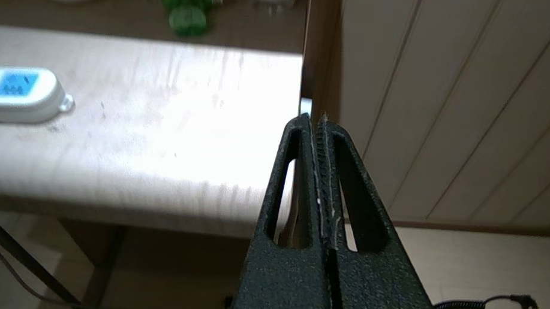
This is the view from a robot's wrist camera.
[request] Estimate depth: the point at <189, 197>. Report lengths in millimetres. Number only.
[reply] 319
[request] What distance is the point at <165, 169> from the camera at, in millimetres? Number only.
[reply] 333
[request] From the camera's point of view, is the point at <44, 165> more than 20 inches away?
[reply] No
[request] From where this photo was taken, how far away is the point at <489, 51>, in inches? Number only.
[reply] 19.5
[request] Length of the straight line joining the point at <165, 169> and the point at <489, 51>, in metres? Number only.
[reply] 0.430
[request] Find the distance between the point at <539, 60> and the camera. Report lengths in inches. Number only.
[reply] 19.8
